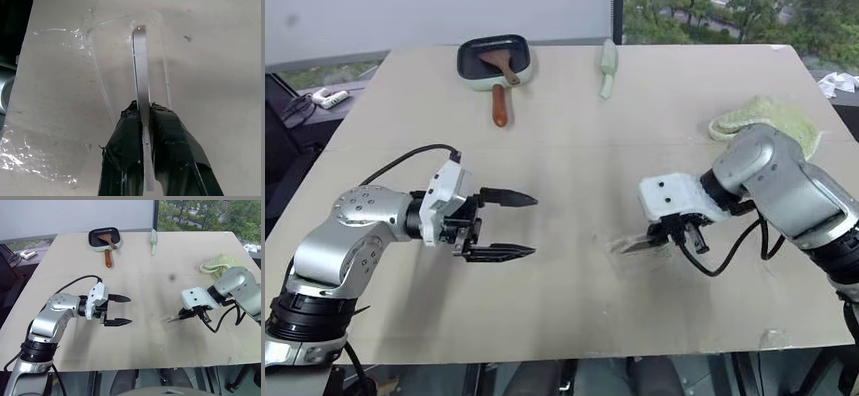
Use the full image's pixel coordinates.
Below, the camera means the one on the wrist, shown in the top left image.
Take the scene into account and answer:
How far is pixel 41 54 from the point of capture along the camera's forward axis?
0.17 metres

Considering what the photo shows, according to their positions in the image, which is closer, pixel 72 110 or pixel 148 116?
pixel 148 116

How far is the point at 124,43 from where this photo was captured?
6.55 inches

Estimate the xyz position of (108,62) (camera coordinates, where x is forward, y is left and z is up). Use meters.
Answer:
(0.165, 0.021, 0.036)

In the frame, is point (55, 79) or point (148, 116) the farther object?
point (55, 79)

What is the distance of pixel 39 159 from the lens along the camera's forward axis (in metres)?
0.16

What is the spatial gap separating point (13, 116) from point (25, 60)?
6.1 centimetres

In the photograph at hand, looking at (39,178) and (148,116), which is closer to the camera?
(148,116)

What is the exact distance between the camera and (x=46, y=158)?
0.534 ft

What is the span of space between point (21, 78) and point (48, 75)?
3.0 cm

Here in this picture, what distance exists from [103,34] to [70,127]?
0.334 feet

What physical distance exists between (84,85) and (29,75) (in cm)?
6.1

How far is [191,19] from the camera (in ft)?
0.55

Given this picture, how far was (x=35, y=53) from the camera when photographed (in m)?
0.17

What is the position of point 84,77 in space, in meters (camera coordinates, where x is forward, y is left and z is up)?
(0.165, 0.045, 0.021)

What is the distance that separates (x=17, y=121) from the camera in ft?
0.55

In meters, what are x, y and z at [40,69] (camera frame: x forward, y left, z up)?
(0.169, 0.093, 0.030)

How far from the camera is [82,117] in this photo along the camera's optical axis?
0.532 ft

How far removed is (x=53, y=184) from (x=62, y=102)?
0.273 feet

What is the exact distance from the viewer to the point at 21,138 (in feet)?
0.54
